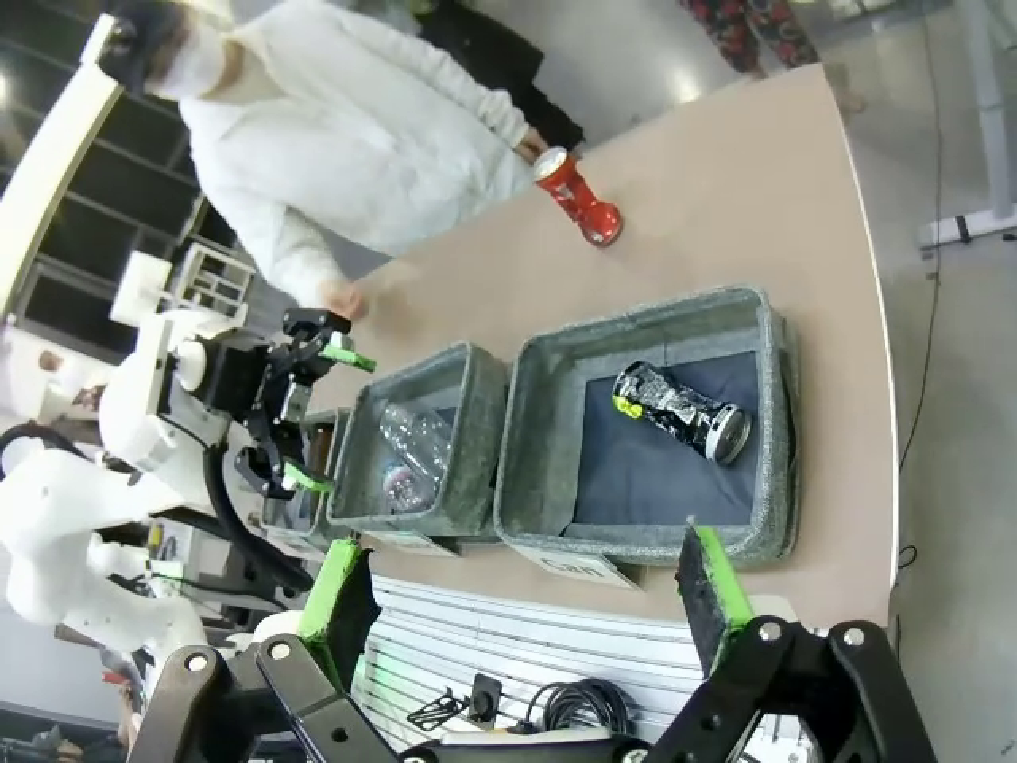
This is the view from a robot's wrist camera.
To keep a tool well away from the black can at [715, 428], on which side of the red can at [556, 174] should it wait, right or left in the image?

Left.

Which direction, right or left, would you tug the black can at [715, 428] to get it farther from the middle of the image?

Right.

